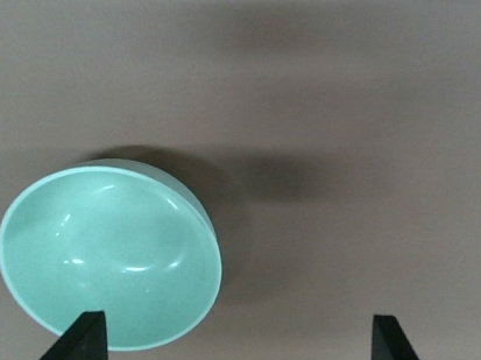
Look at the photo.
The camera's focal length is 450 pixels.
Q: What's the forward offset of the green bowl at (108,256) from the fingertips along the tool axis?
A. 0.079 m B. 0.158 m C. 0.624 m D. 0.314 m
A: B
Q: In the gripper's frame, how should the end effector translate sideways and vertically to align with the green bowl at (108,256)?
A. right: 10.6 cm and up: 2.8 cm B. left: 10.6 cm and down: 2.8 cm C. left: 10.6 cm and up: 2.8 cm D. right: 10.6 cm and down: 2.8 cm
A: B
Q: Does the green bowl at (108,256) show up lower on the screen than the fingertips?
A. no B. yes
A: A
